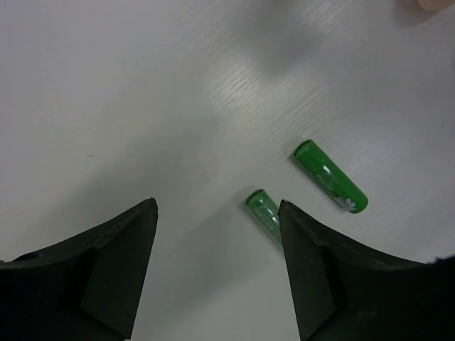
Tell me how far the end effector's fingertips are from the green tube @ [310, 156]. Approx. 91 millimetres.
